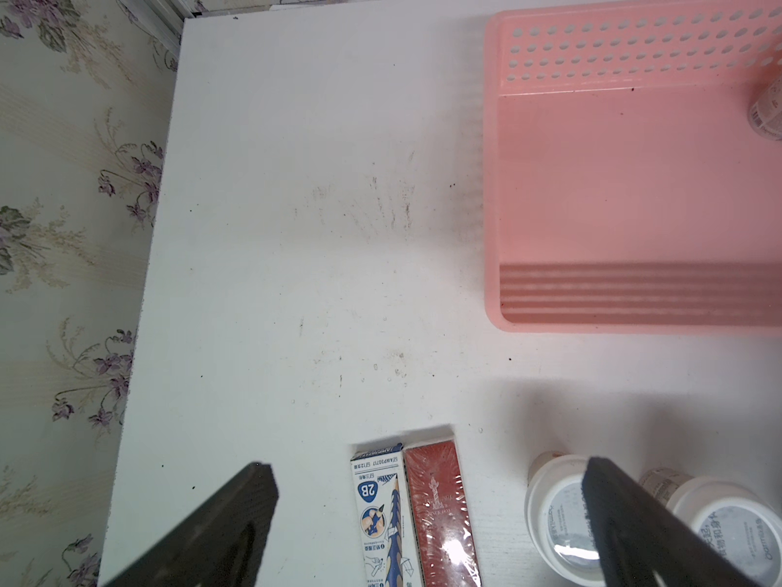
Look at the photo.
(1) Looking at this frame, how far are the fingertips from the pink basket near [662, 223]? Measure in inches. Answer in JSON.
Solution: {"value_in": 12.9}
